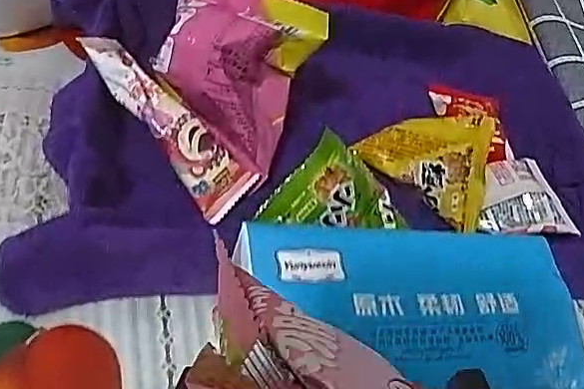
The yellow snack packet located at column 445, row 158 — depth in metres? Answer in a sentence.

The camera depth at the yellow snack packet located at column 445, row 158 is 0.331 m.

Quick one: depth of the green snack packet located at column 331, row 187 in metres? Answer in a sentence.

The distance from the camera to the green snack packet located at column 331, row 187 is 0.284 m.

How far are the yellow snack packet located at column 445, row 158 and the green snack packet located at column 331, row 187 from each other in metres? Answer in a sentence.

The yellow snack packet located at column 445, row 158 and the green snack packet located at column 331, row 187 sit about 0.080 m from each other.

